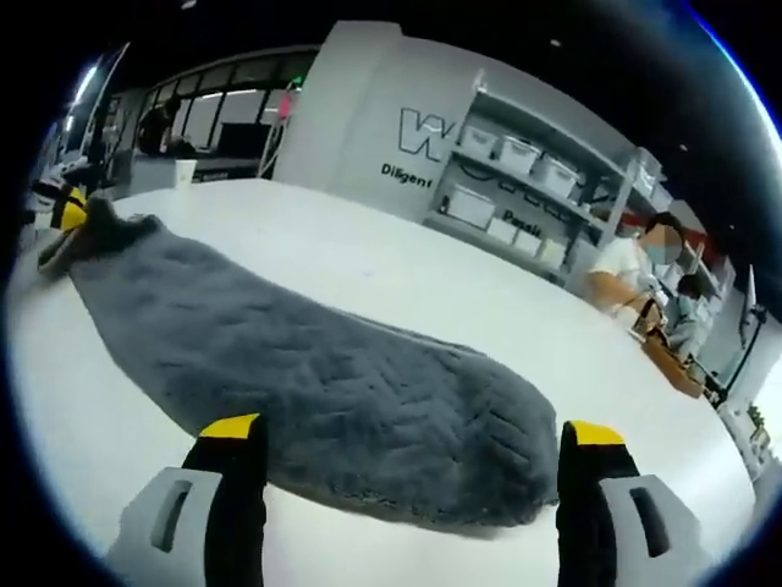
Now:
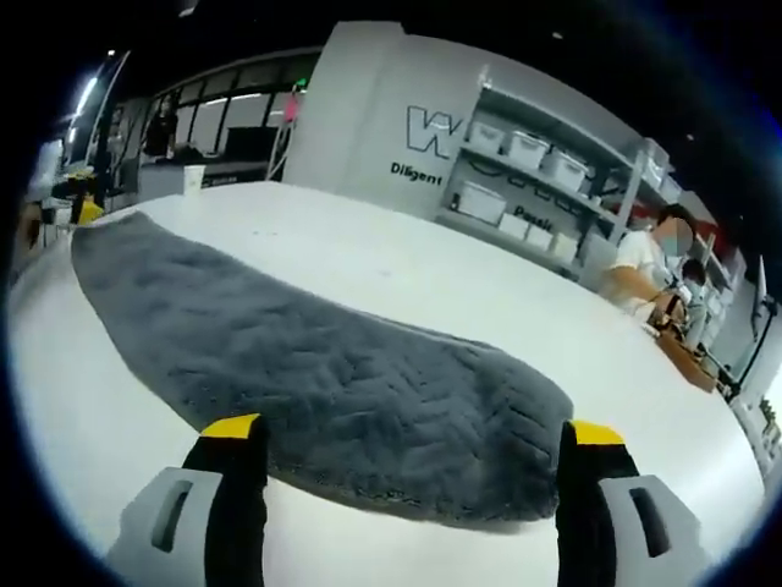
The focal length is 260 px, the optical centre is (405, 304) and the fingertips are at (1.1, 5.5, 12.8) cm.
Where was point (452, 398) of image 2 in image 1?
[433, 400]
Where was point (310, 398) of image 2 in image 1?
[289, 395]
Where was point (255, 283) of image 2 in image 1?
[242, 279]
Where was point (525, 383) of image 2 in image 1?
[507, 387]
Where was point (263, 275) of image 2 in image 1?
[248, 273]
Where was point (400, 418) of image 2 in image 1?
[379, 419]
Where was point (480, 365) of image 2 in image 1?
[462, 368]
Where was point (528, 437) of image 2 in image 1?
[507, 441]
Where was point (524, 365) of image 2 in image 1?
[507, 369]
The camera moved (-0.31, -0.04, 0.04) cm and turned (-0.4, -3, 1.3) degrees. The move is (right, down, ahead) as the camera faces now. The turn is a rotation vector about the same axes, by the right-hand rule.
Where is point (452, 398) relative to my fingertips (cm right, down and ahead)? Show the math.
In image 1: (433, 400)
Lens distortion: small
Corrected for the turn = (433, 400) rotated by (0.4, 3, -1.3) degrees = (449, 398)
Disparity in x = 449 - 452 = -3 px, too small to triangulate
Depth by eye: about 17.8 cm
Right of the camera: about 3.4 cm
Down from the camera: about 6.8 cm
Offset = (right, down, depth) - fingertips = (3.4, 6.8, 17.8) - (1.1, 5.5, 12.8) = (2.3, 1.3, 5.0) cm
Between the fingers? no
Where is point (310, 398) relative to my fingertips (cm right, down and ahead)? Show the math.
In image 1: (289, 395)
Lens distortion: too large to triangulate
Depth by eye: about 13.8 cm
Right of the camera: about -5.5 cm
Down from the camera: about 5.5 cm
Offset = (right, down, depth) - fingertips = (-5.5, 5.5, 13.8) - (1.1, 5.5, 12.8) = (-6.6, 0.0, 1.0) cm
Between the fingers? no
